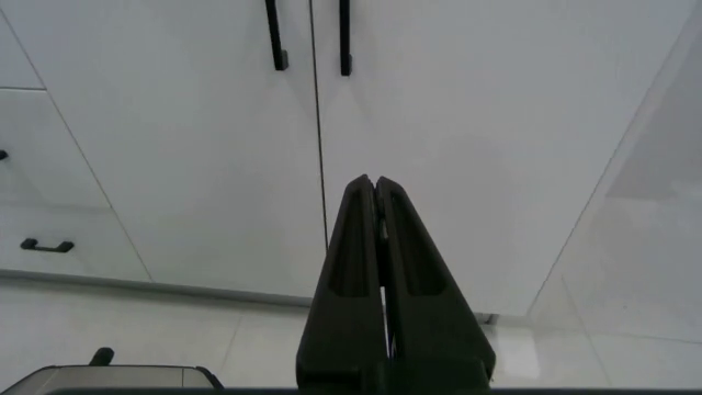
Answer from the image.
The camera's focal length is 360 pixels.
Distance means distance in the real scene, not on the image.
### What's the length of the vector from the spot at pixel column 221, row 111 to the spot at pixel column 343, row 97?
17.6 cm

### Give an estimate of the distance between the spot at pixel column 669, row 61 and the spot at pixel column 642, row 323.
67.0 cm

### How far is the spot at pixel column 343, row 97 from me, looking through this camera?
44.8 cm

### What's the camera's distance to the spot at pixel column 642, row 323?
79.0 cm

